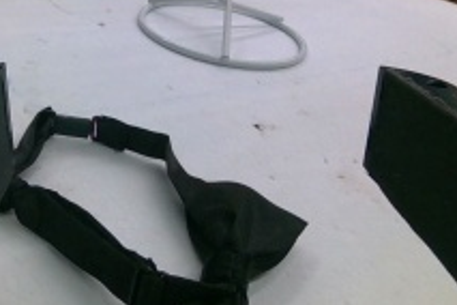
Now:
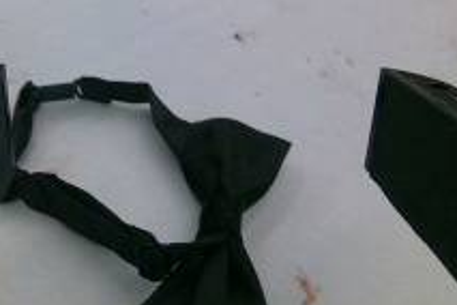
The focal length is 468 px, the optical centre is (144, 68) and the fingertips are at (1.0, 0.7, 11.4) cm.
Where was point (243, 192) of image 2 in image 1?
[253, 253]
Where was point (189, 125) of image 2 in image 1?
[203, 183]
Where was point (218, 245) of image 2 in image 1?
[221, 294]
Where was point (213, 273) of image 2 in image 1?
out of view
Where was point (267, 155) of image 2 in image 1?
[280, 228]
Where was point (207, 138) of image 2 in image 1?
[220, 196]
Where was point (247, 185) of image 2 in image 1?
[258, 248]
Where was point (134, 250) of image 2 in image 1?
[129, 277]
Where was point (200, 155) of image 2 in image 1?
[213, 209]
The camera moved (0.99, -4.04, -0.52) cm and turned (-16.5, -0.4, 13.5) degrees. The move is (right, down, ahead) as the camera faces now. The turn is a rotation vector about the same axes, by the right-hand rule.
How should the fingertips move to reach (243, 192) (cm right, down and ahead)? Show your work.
Same point in image 1: (253, 253)
Lens distortion: small
Corrected for the turn = (253, 253) rotated by (16.5, 0.4, -13.5) degrees = (273, 82)
Shift in y = 82 − 192 = -110 px
Pixels from centre = 82 − 68 = 14 px
Depth = (focal length × move down − pixels from centre × move ahead) / shift = (468 × (-4.04) − 14 × (-0.52)) / (-110) = (-1890.72 − (-7.28)) / (-110) = -1883.44 / (-110) = 17.1 cm
Right of the camera = (x − centre x) × depth / focal length = (243 − 144) × 17.1 / 468 = 3.6 cm
Down from the camera = (y − centre y) × depth / focal length = (192 − 68) × 17.1 / 468 = 4.5 cm
From the fingertips = (right, down, depth) − fingertips = (3.6, 4.5, 17.1) − (1.0, 0.7, 11.4) = (2.6, 3.8, 5.7) cm
Would closing now pinch that exact spot? no
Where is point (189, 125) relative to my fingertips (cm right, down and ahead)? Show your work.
Same point in image 1: (203, 183)
Lens distortion: small
Corrected for the turn = (203, 183) rotated by (16.5, 0.4, -13.5) degrees = (214, 30)
Shift in y = 30 − 125 = -95 px
Pixels from centre = 30 − 68 = -38 px
Depth = (focal length × move down − pixels from centre × move ahead) / shift = (468 × (-4.04) − (-38) × (-0.52)) / (-95) = (-1890.72 − 19.76) / (-95) = -1910.48 / (-95) = 20.1 cm
Right of the camera = (x − centre x) × depth / focal length = (189 − 144) × 20.1 / 468 = 1.9 cm
Down from the camera = (y − centre y) × depth / focal length = (125 − 68) × 20.1 / 468 = 2.4 cm
From the fingertips = (right, down, depth) − fingertips = (1.9, 2.4, 20.1) − (1.0, 0.7, 11.4) = (0.9, 1.7, 8.7) cm
Would closing now pinch that exact spot? no
